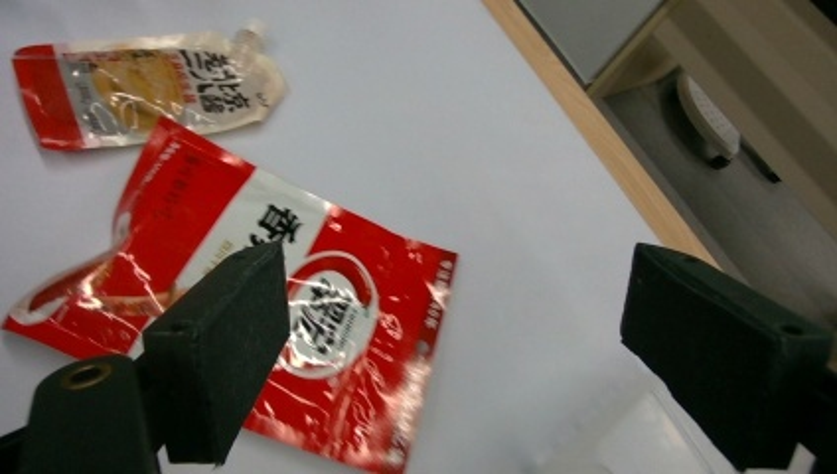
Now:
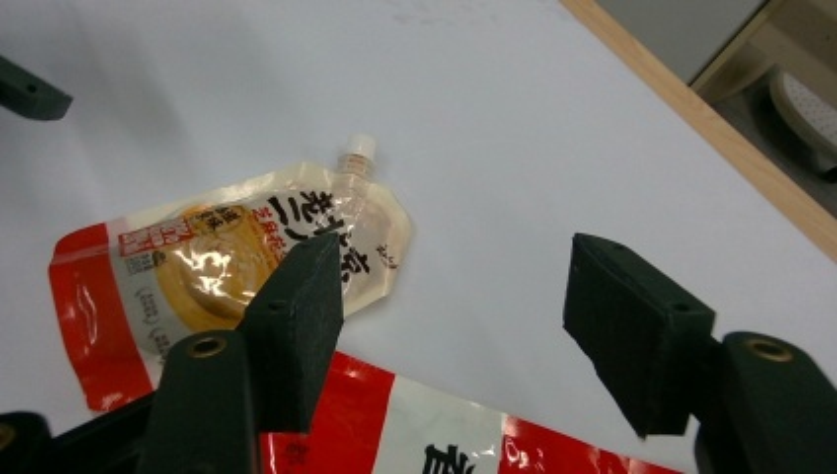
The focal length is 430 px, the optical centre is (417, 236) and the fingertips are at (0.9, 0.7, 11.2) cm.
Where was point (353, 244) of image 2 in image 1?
[240, 90]
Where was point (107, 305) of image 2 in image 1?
[55, 87]
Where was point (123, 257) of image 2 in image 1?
[67, 63]
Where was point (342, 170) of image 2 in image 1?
[238, 41]
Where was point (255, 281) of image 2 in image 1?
[164, 95]
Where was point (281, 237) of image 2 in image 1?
[185, 73]
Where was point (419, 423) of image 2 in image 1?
[266, 194]
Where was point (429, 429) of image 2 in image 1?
[273, 198]
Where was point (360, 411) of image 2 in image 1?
[226, 180]
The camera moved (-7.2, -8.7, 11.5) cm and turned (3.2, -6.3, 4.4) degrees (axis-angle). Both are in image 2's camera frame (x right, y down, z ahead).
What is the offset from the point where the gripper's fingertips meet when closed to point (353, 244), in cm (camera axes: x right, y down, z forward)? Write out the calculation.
In image 1: (240, 90)
Lens distortion: small
With the camera's turn undone = (240, 90) rotated by (-3.2, 6.3, -4.4) degrees = (286, 133)
Parallax in y = 133 - 244 = -111 px
Pixels from centre = 133 - 236 = -103 px
Depth = (focal length * move down - pixels from centre * move ahead) / parallax = (430 * (-8.7) - (-103) * 11.5) / (-111) = (-3741 - (-1184.5)) / (-111) = -2556.5 / (-111) = 23.0 cm
Right of the camera = (x - centre x) * depth / focal length = (353 - 417) * 23.0 / 430 = -3.4 cm
Down from the camera = (y - centre y) * depth / focal length = (244 - 236) * 23.0 / 430 = 0.4 cm
From the fingertips = (right, down, depth) - fingertips = (-3.4, 0.4, 23.0) - (0.9, 0.7, 11.2) = (-4.3, -0.3, 11.8) cm
Between the fingers? no
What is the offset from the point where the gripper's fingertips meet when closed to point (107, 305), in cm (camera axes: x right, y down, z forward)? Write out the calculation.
In image 1: (55, 87)
Lens distortion: small
With the camera's turn undone = (55, 87) rotated by (-3.2, 6.3, -4.4) degrees = (126, 148)
Parallax in y = 148 - 305 = -157 px
Pixels from centre = 148 - 236 = -88 px
Depth = (focal length * move down - pixels from centre * move ahead) / parallax = (430 * (-8.7) - (-88) * 11.5) / (-157) = (-3741 - (-1012)) / (-157) = -2729 / (-157) = 17.4 cm
Right of the camera ≈ -12.7 cm
Down from the camera ≈ 2.8 cm
From the fingertips = (right, down, depth) - fingertips = (-12.7, 2.8, 17.4) - (0.9, 0.7, 11.2) = (-13.6, 2.1, 6.2) cm
Between the fingers? no
